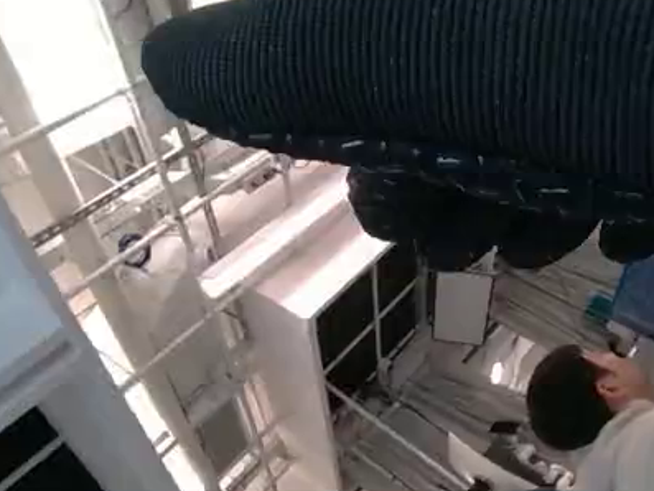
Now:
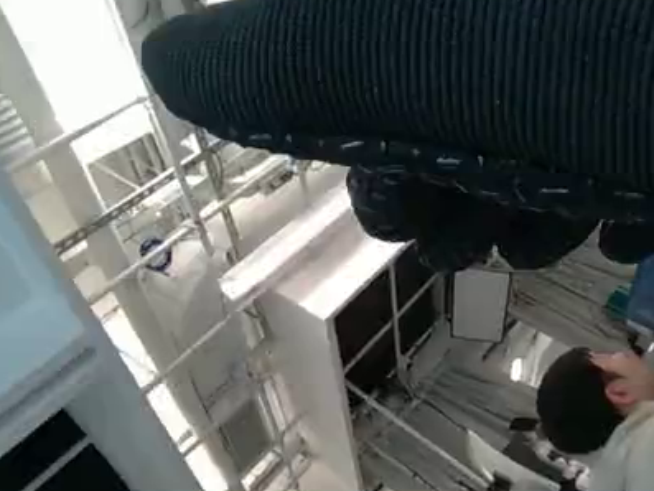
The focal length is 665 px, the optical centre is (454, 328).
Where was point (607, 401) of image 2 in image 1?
[598, 396]
